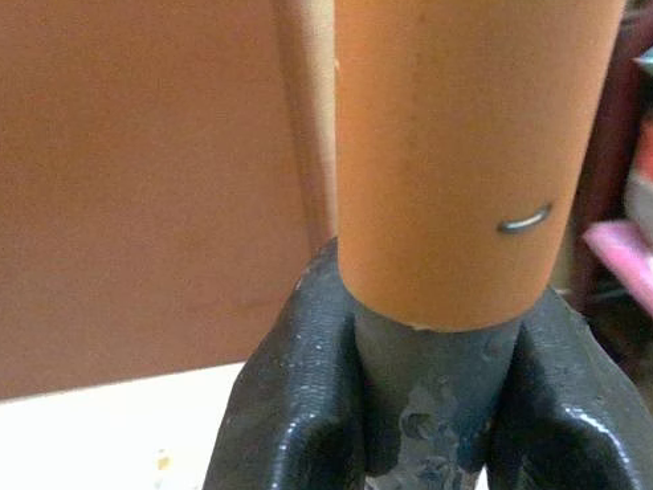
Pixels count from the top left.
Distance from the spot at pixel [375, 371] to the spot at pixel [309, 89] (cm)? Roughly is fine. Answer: 87 cm
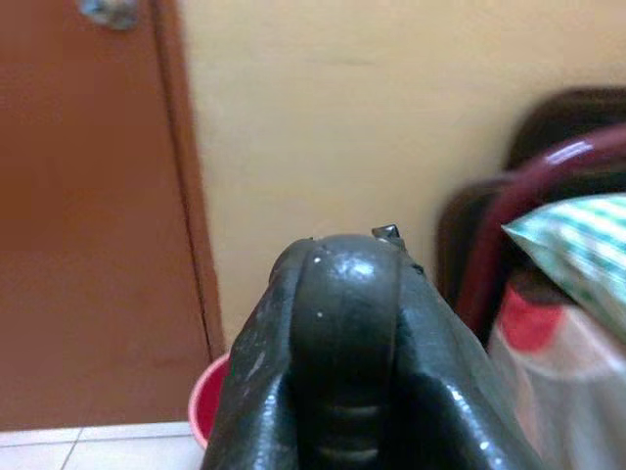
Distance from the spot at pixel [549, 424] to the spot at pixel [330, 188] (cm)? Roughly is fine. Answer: 47 cm
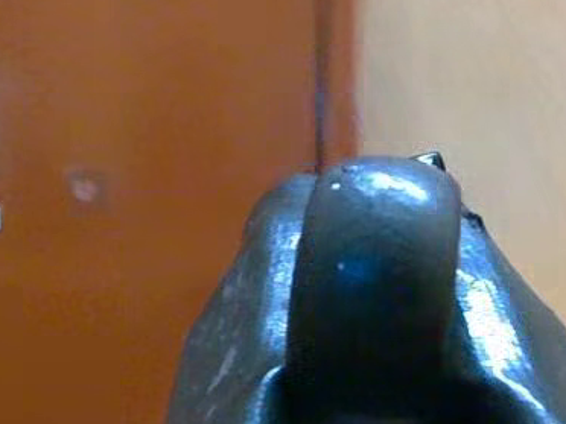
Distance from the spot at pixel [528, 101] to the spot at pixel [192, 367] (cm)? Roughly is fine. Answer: 56 cm
